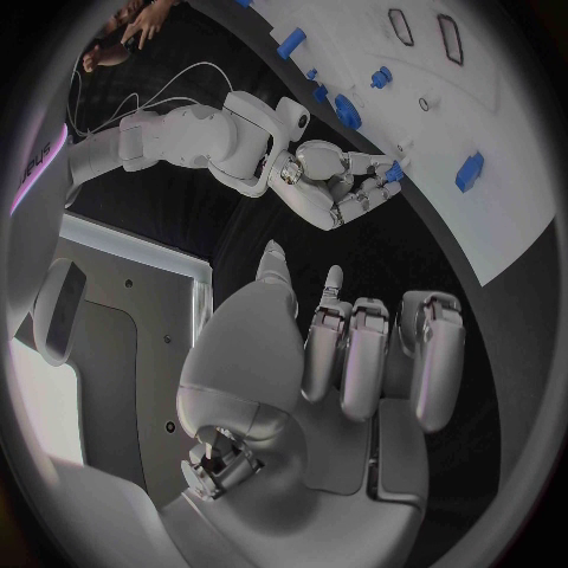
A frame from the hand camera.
> Give the depth of pixel (x=146, y=268) relative to the camera. Give it in centimetres. Tell me briefly.
I'd say 128.3 cm.
> What's the range from the camera to pixel (x=328, y=245)? Give it in centimetres. Tell me briefly.
I'd say 59.2 cm.
> How much is the distance from pixel (x=328, y=245) to pixel (x=154, y=328)? Give it in centimetres. Tell me briefly.
Estimated: 153.5 cm.
> I want to know how far pixel (x=143, y=239) is from the camera. Give it in centimetres. Tell me briefly.
That's 128.5 cm.
